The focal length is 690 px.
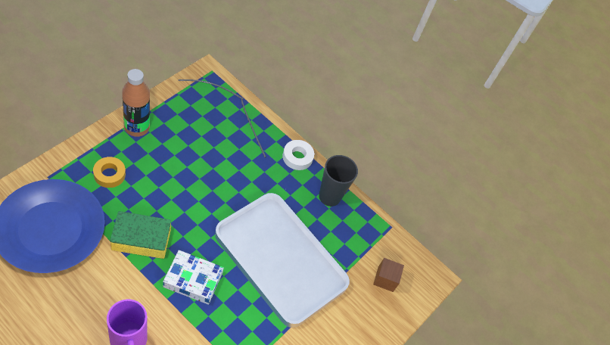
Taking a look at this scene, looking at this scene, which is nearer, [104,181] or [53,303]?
[53,303]

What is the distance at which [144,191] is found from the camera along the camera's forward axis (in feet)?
4.584

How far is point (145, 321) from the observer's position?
45.19 inches

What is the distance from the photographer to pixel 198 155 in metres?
1.468

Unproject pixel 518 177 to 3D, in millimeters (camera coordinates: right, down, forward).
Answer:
(857, 20, 2760)

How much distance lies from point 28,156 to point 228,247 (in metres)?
1.349

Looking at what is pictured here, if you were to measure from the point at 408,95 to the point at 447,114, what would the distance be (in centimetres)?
18.2

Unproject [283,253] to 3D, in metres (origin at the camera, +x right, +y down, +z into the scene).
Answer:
(-0.043, 0.163, 1.375)

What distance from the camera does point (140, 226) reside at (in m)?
1.309

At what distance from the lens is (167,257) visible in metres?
1.328

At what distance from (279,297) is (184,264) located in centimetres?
19.3

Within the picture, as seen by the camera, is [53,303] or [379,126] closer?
[53,303]

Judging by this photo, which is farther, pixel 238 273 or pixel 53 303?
pixel 238 273

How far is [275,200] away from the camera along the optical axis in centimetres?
143.8

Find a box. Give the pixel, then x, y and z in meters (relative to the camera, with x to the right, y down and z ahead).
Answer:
[193,277], at (-0.209, 0.196, 1.287)

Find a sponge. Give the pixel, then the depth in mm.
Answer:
(141,234), 1300 mm

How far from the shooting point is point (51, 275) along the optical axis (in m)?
1.266

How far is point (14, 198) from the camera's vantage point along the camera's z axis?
1.318 meters

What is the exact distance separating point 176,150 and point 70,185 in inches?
9.03
